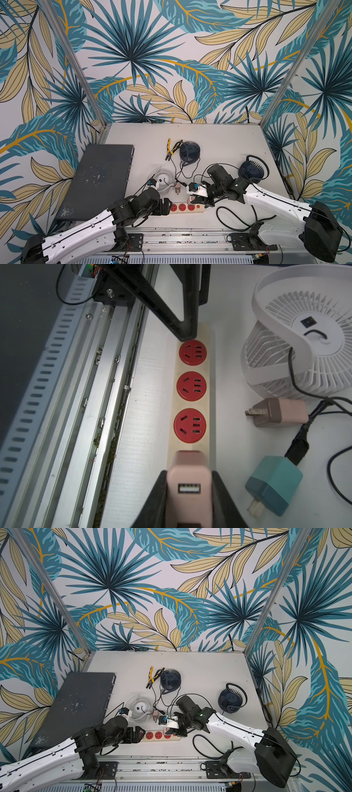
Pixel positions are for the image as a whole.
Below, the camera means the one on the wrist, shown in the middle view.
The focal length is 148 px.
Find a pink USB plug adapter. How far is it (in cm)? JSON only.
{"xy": [189, 469], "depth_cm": 7.8}
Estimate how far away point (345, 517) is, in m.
0.167
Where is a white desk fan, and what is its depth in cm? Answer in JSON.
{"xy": [319, 355], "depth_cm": 15.7}
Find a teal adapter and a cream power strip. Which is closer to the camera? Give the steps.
Teal adapter: at (276, 483), depth ≈ 14.2 cm
Cream power strip: at (191, 367), depth ≈ 19.2 cm
Comparison: 14.2 < 19.2
Closer: teal adapter
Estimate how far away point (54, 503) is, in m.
0.169
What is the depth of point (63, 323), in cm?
24.3
